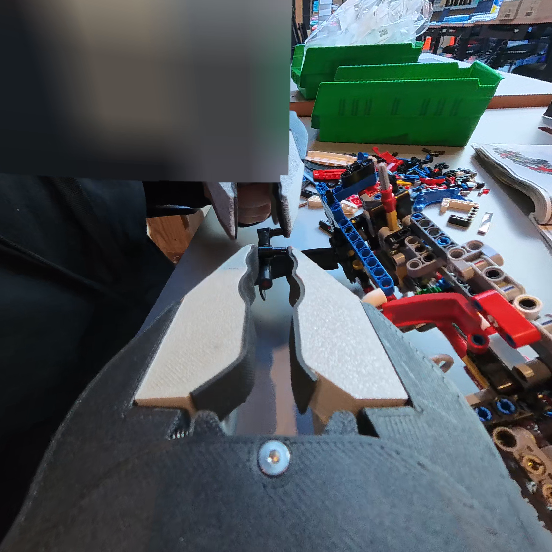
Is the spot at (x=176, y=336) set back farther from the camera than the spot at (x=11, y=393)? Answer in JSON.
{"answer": false}
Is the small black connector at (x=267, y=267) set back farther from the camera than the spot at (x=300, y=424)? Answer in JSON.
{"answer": false}
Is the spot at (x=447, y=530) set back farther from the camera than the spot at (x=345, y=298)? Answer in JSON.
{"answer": false}
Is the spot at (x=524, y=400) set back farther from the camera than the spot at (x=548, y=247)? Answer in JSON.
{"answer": false}
